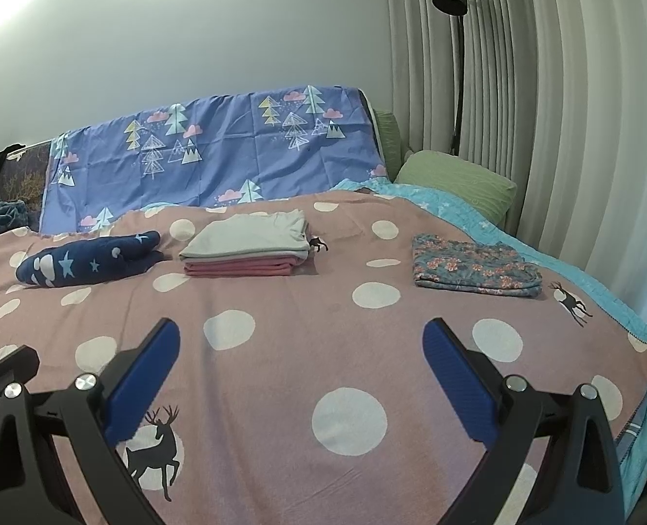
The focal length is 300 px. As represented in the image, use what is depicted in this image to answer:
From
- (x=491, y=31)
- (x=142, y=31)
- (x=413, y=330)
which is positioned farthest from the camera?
(x=142, y=31)

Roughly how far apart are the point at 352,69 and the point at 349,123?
41.1 centimetres

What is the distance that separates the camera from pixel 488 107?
86.7 cm

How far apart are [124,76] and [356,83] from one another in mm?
1162

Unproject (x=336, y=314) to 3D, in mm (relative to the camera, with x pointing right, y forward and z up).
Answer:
(17, 378, -66)

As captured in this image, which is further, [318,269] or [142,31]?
[142,31]

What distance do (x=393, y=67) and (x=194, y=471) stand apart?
1.75m

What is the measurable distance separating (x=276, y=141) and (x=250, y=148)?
0.11 m

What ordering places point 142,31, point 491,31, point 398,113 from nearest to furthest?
point 491,31 < point 142,31 < point 398,113

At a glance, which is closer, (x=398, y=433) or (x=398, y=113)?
(x=398, y=433)

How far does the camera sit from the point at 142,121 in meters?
0.97

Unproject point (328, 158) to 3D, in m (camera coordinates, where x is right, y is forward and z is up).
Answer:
(0.024, 1.149, 0.413)

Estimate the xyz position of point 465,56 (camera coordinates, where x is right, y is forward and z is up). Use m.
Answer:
(0.589, 0.885, 0.797)

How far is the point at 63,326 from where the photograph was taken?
33.0cm

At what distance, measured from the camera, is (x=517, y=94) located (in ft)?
2.36

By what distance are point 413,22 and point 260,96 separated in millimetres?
859

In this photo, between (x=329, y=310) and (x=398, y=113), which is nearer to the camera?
(x=329, y=310)

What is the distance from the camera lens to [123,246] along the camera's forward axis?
19.79 inches

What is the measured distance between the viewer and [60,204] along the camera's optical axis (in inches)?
33.19

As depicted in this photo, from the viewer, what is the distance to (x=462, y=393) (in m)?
0.08

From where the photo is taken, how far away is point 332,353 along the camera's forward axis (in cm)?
32.0

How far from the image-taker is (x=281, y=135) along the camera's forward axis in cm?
112.6

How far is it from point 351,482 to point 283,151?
1133 millimetres
